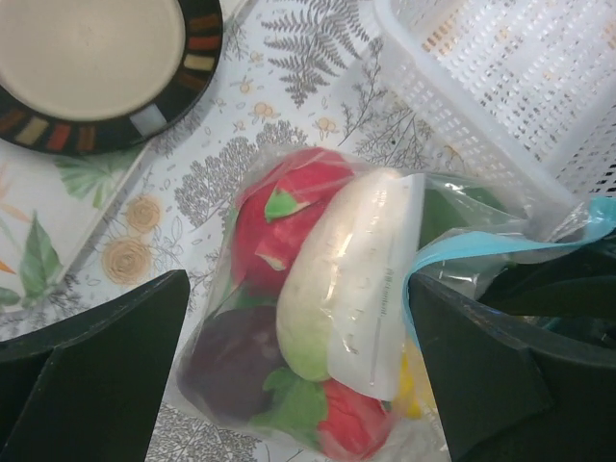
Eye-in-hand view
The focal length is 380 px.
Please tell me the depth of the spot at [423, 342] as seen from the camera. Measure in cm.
13.3 cm

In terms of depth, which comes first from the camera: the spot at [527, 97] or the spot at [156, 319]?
the spot at [156, 319]

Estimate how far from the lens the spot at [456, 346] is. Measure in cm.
10.5 cm

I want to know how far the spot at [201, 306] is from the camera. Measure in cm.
32.0 cm

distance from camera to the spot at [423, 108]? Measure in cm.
33.6 cm

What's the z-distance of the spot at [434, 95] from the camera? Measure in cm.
29.9 cm

